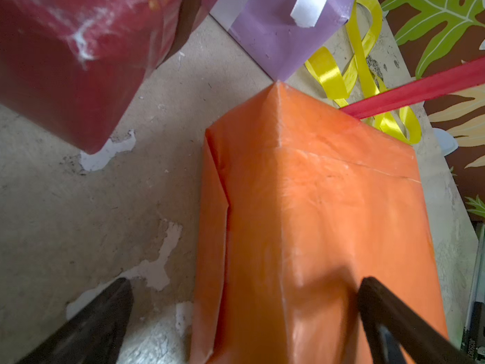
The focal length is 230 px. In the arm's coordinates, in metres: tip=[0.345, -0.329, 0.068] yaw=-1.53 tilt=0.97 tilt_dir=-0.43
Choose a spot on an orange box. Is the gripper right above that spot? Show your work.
Orange box: at (313, 206)
Where the gripper would land: (248, 291)
Error right in the picture: about 0.018 m
Error up in the picture: about 0.031 m
Picture right, in the arm's axes = (cos(yaw), sin(yaw)) = (cos(-1.53), sin(-1.53)) = (0.041, -0.999)
Picture up, in the arm's axes = (-sin(yaw), cos(yaw)) = (0.999, 0.041)
Move = error right * picture right + error up * picture up = 0.018 * (0.041, -0.999) + 0.031 * (0.999, 0.041) = (0.032, -0.017) m
Target = tip + move = (0.345, -0.329) + (0.032, -0.017) = (0.377, -0.346) m
Distance to move = sqrt(0.032^2 + (-0.017)^2) = 0.036 m
Lined up (within 0.02 m)? 0.036 >= 0.02, so no
